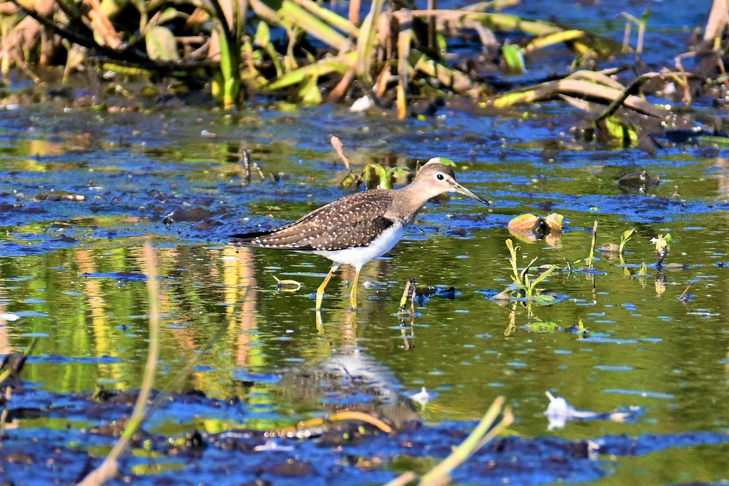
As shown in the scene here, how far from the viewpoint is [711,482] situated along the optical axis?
8609 millimetres

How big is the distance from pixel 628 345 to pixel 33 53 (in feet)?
63.2

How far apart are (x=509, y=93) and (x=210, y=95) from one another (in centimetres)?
388

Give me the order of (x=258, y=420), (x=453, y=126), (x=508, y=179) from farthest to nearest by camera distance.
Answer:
(x=453, y=126) > (x=508, y=179) > (x=258, y=420)

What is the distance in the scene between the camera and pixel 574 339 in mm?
12367

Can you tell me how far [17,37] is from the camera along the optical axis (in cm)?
2903

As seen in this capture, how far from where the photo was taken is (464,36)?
31.6m

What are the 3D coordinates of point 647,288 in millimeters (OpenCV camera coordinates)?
(1754, 281, 14523)

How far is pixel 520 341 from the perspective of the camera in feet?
40.4

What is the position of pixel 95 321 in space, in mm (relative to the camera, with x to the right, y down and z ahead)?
(-1488, 434, 12930)

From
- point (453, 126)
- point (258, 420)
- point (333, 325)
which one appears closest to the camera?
point (258, 420)

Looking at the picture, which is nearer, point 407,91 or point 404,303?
point 404,303

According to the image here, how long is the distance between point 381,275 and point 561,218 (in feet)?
8.21

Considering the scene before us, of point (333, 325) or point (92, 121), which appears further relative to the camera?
point (92, 121)

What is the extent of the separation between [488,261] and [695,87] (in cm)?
1298

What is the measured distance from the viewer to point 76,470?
8.59 meters

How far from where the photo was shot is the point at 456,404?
10.3 m

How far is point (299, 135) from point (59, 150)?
108 inches

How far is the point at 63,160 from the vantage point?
75.3 ft

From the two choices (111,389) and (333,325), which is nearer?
(111,389)

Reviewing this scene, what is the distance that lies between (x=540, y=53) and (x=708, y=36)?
325 cm

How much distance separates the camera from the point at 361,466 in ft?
29.1

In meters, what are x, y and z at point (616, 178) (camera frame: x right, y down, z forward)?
(2.34, -0.60, 21.77)
